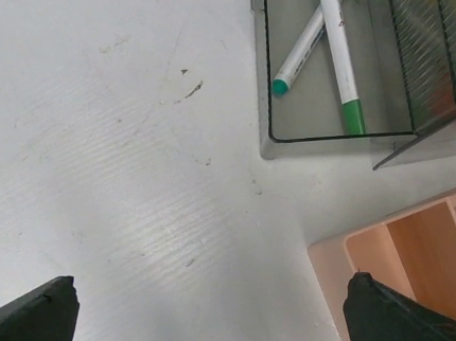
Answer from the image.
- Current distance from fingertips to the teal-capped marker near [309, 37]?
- My estimate: 24.3 centimetres.
